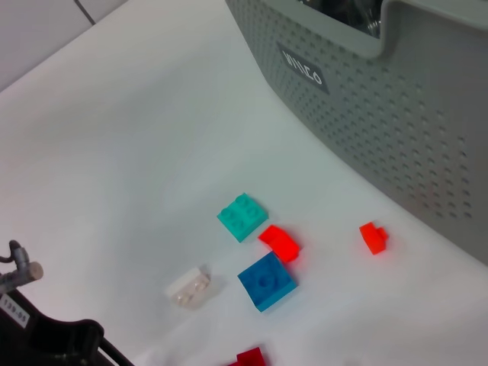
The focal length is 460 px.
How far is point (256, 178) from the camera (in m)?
0.404
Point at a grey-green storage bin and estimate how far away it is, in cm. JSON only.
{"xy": [396, 100], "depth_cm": 22.3}
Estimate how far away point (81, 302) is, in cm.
40.6
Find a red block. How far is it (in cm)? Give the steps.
Pixel: (373, 237)
Edge pixels: (368, 222), (382, 251)
Size in pixels = √((382 − 368)² + (251 − 222)²) = 32 px
Real size ≈ 2.1 cm
Depth = focal length × real size / size in pixels = 460 × 2.1 / 32 = 30.2 cm
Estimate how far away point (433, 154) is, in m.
0.229
